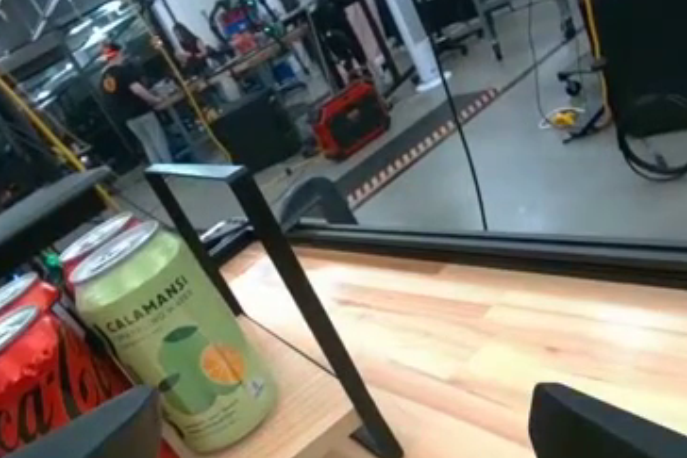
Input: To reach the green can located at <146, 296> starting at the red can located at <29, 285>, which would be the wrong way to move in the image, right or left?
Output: left
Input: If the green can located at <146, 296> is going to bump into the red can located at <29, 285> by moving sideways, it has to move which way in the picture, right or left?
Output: left
